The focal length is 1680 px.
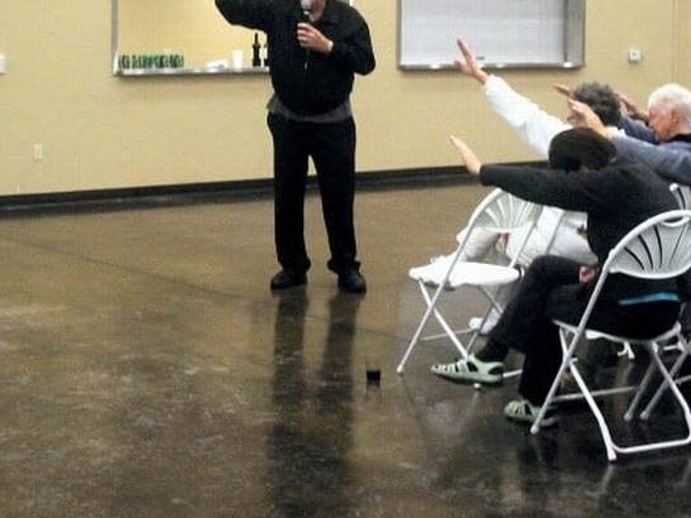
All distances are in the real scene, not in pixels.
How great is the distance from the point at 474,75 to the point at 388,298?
6.40 ft

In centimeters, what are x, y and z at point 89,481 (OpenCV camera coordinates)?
(-74, 64, 485)

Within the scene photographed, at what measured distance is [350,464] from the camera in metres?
5.07

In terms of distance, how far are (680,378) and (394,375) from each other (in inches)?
41.7

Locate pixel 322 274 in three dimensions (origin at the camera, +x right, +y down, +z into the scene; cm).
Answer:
(-12, 8, 877)

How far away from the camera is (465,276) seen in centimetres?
612

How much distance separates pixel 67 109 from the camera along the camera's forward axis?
11.9 m

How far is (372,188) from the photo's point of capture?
520 inches

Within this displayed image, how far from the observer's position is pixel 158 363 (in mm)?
6498

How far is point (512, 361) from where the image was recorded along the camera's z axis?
6.66 metres

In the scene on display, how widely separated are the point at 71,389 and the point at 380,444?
132 cm

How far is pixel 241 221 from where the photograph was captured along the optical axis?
11086mm

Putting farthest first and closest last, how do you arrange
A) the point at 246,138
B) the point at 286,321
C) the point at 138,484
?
the point at 246,138, the point at 286,321, the point at 138,484

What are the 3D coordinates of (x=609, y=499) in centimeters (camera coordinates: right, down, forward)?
(74, 68, 473)

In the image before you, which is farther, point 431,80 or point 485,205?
point 431,80

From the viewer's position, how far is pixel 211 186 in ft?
41.8

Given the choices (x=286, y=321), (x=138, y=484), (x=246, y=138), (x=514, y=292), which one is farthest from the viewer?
(x=246, y=138)

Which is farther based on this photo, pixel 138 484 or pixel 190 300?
pixel 190 300

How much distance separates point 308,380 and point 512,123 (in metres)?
1.21

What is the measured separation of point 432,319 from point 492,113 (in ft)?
23.1

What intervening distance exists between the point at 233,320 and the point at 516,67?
765 centimetres

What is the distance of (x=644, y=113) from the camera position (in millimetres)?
7306

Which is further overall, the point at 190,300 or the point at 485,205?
the point at 190,300
